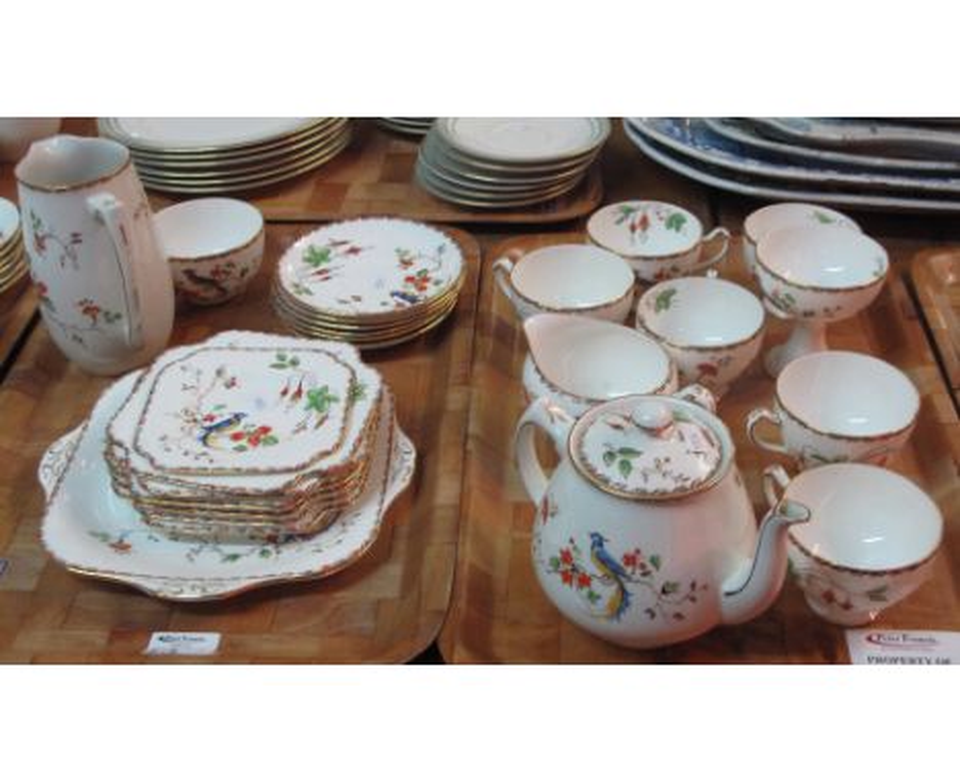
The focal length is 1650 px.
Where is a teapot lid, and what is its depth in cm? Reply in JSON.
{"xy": [647, 448], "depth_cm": 99.4}
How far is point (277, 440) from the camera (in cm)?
113.3
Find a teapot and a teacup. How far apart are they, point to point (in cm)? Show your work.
Teapot: at (649, 520), depth ≈ 98.2 cm
Teacup: at (858, 538), depth ≈ 110.4 cm
Difference in the image plane ≈ 15.4 cm
Depth difference = 110.4 − 98.2 = 12.2 cm
Straight-line distance = √(difference in the image plane² + depth difference²) = √(15.4² + 12.2²) = 19.6 cm
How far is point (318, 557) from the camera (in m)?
1.101
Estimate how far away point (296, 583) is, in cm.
110.9
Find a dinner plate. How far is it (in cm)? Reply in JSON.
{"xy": [195, 565], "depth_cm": 110.5}
